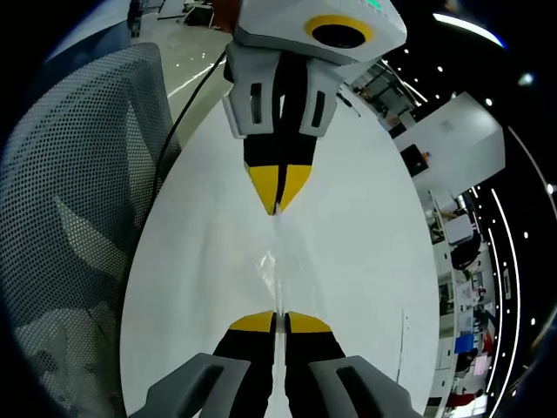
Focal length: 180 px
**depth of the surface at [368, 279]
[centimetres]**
33.8 centimetres from the camera.

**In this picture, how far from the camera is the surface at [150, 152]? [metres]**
The surface at [150, 152] sits about 0.171 metres away.

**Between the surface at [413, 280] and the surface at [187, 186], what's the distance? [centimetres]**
About 67.8 centimetres apart.

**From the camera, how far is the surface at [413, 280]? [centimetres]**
Close to 48.2 centimetres.

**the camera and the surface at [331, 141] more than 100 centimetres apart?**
No

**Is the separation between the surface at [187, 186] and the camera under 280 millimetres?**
Yes

